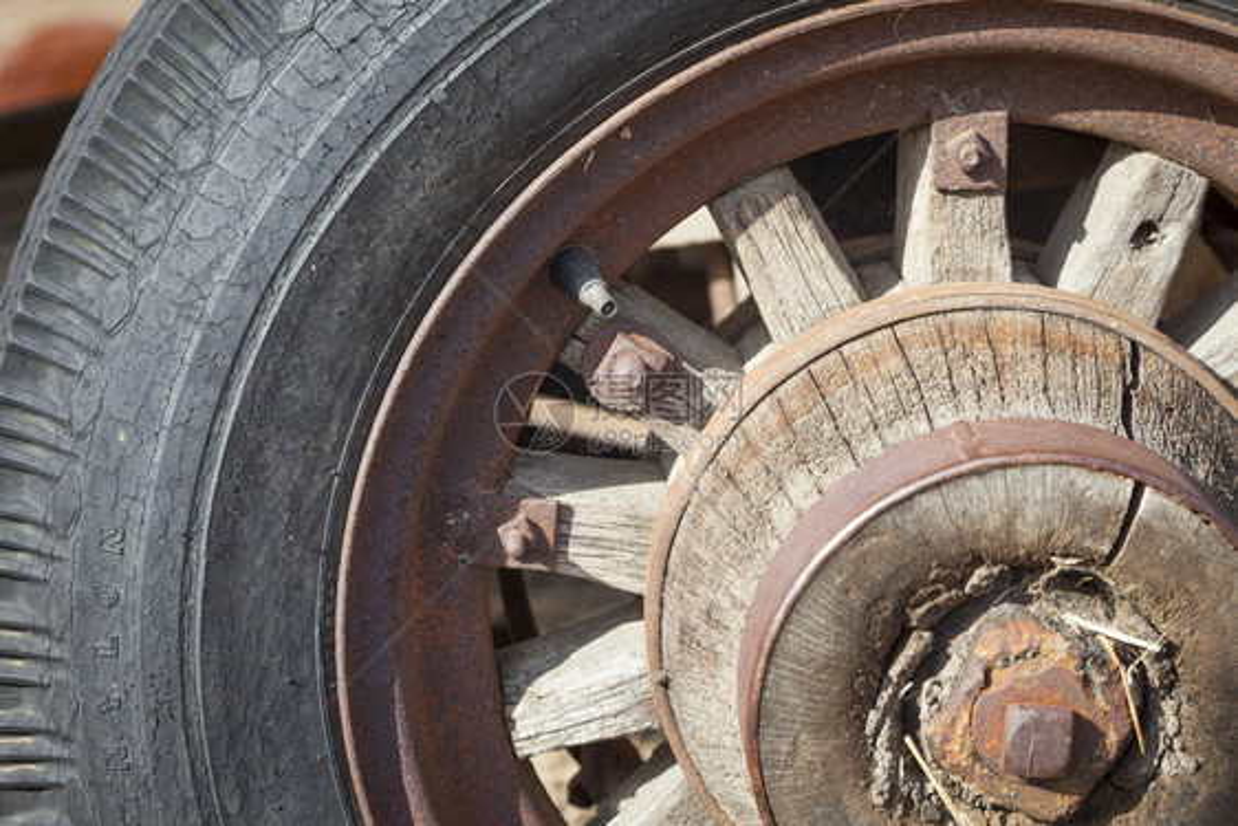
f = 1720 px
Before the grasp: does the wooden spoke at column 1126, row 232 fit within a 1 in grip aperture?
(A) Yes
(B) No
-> (B)
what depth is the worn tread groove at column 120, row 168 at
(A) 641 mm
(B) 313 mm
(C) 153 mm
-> (A)
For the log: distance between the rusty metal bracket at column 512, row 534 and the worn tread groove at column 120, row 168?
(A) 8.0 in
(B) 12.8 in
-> (A)
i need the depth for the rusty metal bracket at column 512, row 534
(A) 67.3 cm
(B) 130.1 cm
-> (A)
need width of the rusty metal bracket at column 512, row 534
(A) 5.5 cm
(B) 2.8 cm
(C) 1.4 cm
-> (B)
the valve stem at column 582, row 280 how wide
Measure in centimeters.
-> 1.5 cm
